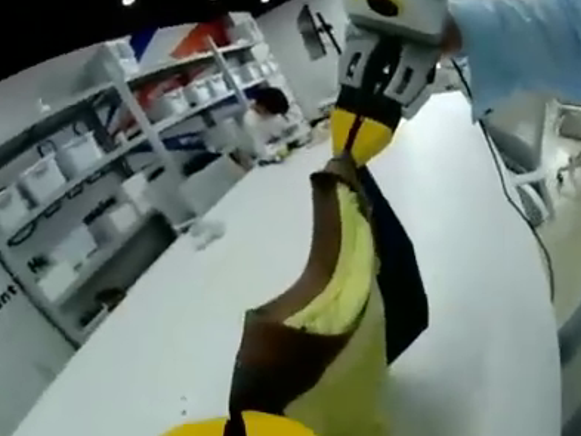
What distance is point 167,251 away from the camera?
118.5 cm

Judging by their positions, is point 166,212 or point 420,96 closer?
point 420,96

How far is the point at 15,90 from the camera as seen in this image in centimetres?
185.9

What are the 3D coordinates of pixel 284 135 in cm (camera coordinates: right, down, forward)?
(-2.3, -47.2, 174.8)

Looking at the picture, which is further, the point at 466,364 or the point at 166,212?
the point at 166,212

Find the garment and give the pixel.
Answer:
(327, 330)

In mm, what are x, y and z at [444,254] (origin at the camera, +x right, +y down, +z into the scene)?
(298, 59, 551)

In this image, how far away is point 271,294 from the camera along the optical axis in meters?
0.66

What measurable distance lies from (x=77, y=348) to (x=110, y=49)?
2.67m

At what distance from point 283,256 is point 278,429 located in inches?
27.75

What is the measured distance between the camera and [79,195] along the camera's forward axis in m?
2.33

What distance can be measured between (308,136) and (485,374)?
1.52 m

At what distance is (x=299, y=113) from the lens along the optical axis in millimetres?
4995

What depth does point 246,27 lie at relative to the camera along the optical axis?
411.7 cm

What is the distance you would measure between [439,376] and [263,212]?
83.2 cm

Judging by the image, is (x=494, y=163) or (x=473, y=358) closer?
(x=473, y=358)

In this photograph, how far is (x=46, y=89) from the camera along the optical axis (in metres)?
2.13

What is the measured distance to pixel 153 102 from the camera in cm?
274.7
